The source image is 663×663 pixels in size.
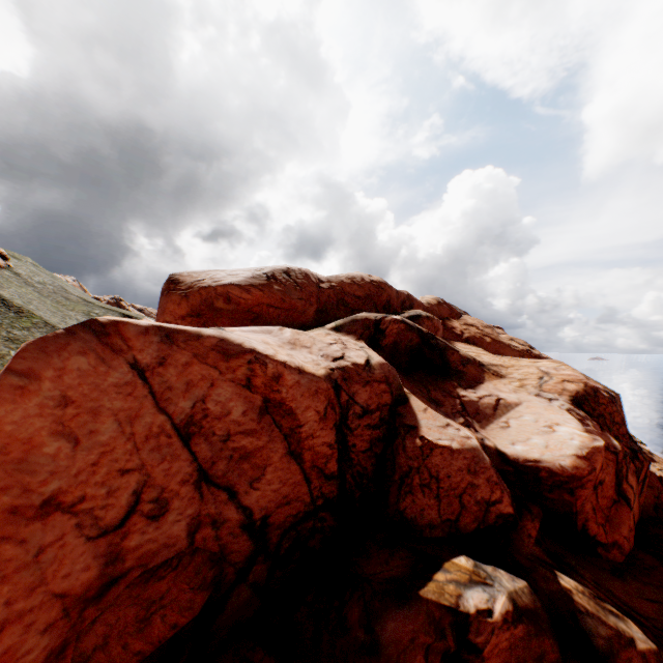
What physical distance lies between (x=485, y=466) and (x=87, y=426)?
1522 cm

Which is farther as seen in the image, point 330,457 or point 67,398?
point 330,457

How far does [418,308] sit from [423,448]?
19.8 metres

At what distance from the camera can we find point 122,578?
9.80 meters

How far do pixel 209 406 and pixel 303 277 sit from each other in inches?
659

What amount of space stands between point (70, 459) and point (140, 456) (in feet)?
6.03

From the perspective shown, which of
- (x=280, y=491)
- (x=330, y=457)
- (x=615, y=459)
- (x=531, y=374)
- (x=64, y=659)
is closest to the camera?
(x=64, y=659)

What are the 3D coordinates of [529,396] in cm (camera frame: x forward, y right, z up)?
(2088, 1249, -408)

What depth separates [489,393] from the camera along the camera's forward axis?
20.9 metres

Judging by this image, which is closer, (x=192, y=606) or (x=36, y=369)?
(x=36, y=369)

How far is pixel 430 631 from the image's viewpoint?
34.2 feet

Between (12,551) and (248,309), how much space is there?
17182mm

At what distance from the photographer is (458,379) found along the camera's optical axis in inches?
867

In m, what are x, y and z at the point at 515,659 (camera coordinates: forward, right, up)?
(10.12, 5.61, -10.01)

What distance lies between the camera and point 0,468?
8.21 meters

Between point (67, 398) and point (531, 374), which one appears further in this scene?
point (531, 374)

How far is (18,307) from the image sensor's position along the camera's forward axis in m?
43.1

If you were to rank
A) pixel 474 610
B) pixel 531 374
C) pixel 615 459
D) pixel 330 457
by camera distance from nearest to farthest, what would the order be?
pixel 474 610 < pixel 330 457 < pixel 615 459 < pixel 531 374

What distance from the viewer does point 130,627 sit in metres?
9.36

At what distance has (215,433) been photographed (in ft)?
41.8

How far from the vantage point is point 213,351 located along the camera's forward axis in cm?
1365

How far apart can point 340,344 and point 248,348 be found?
6.98m

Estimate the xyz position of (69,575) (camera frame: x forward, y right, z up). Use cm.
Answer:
(884, -698, -651)
